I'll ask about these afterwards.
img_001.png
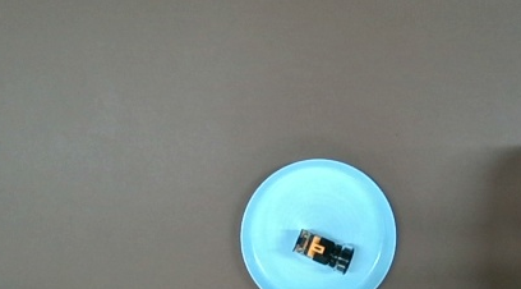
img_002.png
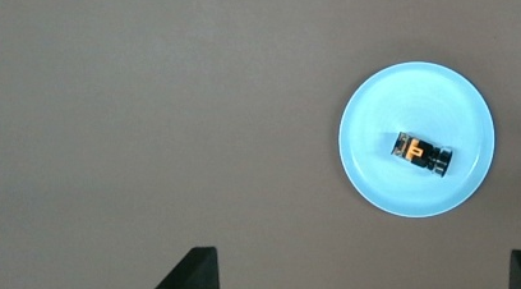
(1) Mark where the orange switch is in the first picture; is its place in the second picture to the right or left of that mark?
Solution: Right.
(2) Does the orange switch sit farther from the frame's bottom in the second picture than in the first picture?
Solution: Yes.
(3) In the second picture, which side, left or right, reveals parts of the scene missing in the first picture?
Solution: Left.
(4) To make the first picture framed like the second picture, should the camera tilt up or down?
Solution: Down.
